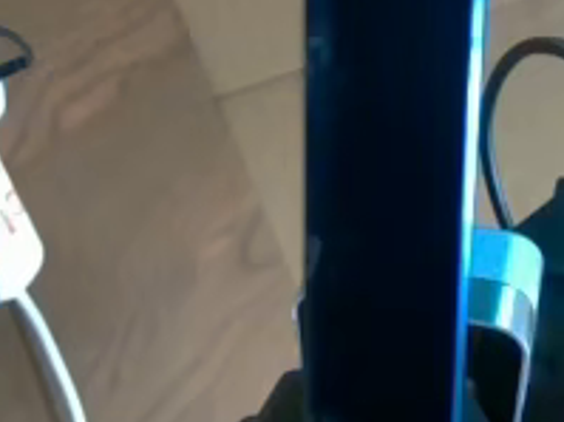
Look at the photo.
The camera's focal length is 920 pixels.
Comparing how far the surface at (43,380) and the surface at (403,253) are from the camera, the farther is the surface at (43,380).
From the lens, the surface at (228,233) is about 93.8 cm away.
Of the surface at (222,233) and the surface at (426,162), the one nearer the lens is the surface at (426,162).
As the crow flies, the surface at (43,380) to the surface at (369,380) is 61.4 cm.
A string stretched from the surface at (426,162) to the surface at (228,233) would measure 88.4 cm.
